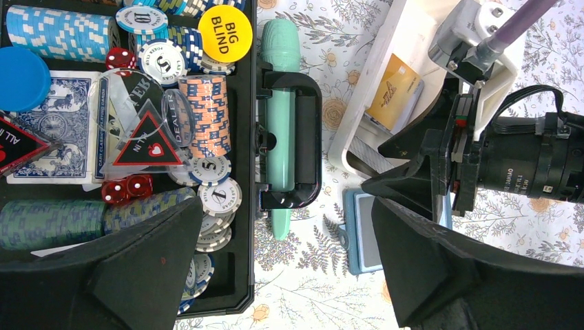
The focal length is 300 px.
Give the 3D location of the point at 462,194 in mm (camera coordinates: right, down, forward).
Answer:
(130, 21, 225)

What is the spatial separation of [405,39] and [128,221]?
0.387m

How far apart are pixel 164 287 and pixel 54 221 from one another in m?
0.182

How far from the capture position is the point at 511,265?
0.064 metres

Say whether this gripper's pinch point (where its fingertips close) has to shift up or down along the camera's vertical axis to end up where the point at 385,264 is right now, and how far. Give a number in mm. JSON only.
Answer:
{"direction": "down", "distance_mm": 24}

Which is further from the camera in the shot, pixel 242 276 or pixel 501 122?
pixel 242 276

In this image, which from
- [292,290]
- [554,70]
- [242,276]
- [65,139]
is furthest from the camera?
[554,70]

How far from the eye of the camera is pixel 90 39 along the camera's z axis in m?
0.234

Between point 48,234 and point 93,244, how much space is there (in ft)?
0.619

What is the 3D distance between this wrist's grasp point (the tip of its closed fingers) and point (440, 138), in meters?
0.120

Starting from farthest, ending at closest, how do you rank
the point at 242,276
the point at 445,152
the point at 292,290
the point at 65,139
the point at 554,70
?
1. the point at 554,70
2. the point at 292,290
3. the point at 242,276
4. the point at 65,139
5. the point at 445,152

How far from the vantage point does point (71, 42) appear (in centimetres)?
23.2

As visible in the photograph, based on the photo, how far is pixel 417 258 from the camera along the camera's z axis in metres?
0.097

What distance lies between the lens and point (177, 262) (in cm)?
11.5

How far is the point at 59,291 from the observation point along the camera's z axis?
0.188 ft

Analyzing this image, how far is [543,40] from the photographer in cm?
47.3

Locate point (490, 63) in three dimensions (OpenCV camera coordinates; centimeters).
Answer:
(11.0, -5.8, 16.4)

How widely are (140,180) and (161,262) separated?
163 mm

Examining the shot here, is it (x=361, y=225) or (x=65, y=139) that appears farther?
(x=361, y=225)

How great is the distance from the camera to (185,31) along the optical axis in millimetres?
257

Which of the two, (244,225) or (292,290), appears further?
(292,290)

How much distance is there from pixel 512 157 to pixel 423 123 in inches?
3.13

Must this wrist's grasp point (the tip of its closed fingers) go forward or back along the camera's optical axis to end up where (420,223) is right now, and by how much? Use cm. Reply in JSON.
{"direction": "back", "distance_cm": 4.4}

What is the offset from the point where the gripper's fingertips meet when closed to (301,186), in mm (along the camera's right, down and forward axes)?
(11, 0, 145)

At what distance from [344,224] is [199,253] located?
17.9 centimetres

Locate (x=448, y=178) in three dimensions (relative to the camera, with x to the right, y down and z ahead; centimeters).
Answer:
(11.4, 0.8, 21.7)

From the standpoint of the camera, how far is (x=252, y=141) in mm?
281
